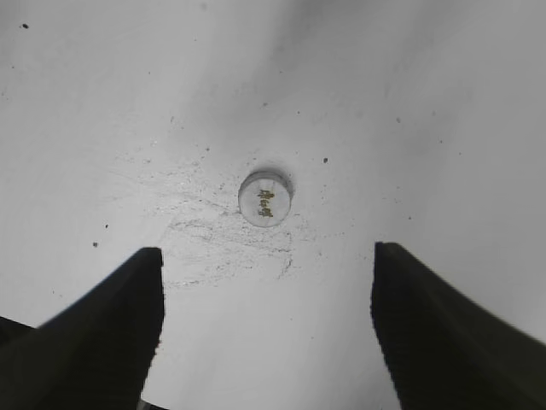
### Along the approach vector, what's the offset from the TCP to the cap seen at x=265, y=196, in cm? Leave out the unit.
10.0

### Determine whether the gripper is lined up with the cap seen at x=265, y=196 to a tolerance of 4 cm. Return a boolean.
true

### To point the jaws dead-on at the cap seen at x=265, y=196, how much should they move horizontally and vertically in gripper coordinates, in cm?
0.1 left, 2.2 down

